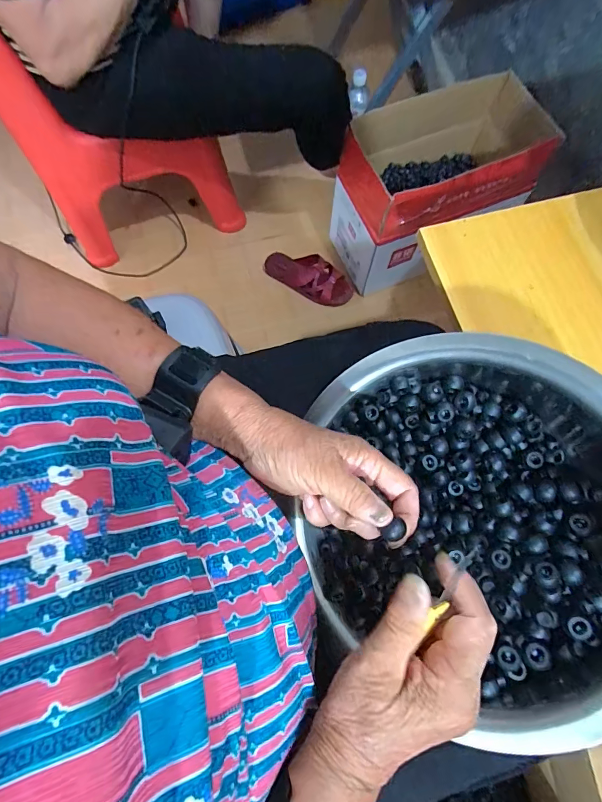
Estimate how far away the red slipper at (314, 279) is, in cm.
96.4
